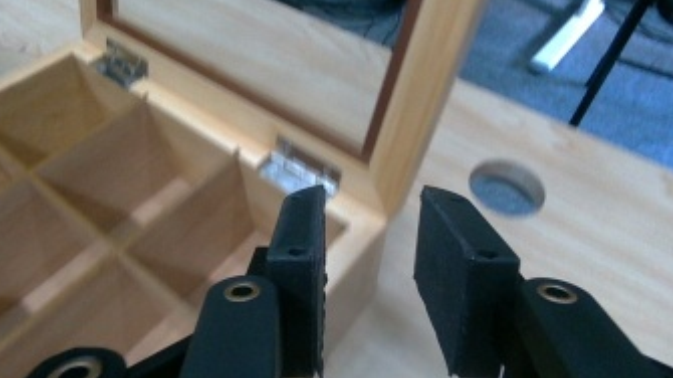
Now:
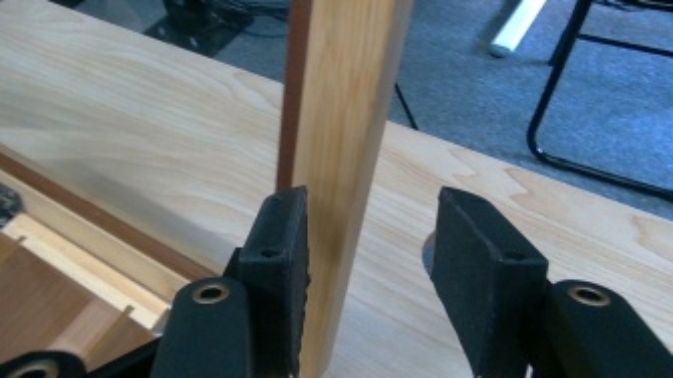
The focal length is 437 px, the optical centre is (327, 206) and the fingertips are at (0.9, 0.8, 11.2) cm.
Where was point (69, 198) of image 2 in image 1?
[193, 63]
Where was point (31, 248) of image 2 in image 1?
[153, 102]
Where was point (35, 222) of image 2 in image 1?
[157, 85]
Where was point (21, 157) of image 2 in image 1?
[149, 35]
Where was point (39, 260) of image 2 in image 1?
[160, 111]
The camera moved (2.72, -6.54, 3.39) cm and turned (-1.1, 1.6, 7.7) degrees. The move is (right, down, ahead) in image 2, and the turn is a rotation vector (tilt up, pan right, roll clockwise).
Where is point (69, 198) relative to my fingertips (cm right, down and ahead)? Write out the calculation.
Same point in image 1: (193, 63)
Lens distortion: small
Without the rotation = (193, 63) rotated by (1.1, -1.6, -7.7) degrees = (160, 73)
Disparity in y = 73 − 198 = -125 px
Pixels from centre = 73 − 206 = -133 px
Depth = (focal length × move down − pixels from centre × move ahead) ÷ disparity = (437 × (-6.54) − (-133) × 3.39) ÷ (-125) = (-2857.98 − (-450.87)) ÷ (-125) = -2407.11 ÷ (-125) = 19.3 cm
Right of the camera = (x − centre x) × depth ÷ focal length = (69 − 327) × 19.3 ÷ 437 = -11.4 cm
Down from the camera = (y − centre y) × depth ÷ focal length = (198 − 206) × 19.3 ÷ 437 = -0.4 cm
From the fingertips = (right, down, depth) − fingertips = (-11.4, -0.4, 19.3) − (0.9, 0.8, 11.2) = (-12.3, -1.2, 8.1) cm
Is that point where the fingertips would close? no
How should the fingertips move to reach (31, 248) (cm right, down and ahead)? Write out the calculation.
Same point in image 1: (153, 102)
Lens distortion: small
Without the rotation = (153, 102) rotated by (1.1, -1.6, -7.7) degrees = (125, 117)
Disparity in y = 117 − 248 = -131 px
Pixels from centre = 117 − 206 = -89 px
Depth = (focal length × move down − pixels from centre × move ahead) ÷ disparity = (437 × (-6.54) − (-89) × 3.39) ÷ (-131) = (-2857.98 − (-301.71)) ÷ (-131) = -2556.27 ÷ (-131) = 19.5 cm
Right of the camera ≈ -13.4 cm
Down from the camera ≈ 1.9 cm
From the fingertips = (right, down, depth) − fingertips = (-13.4, 1.9, 19.5) − (0.9, 0.8, 11.2) = (-14.3, 1.1, 8.3) cm
Is that point where the fingertips would close? no
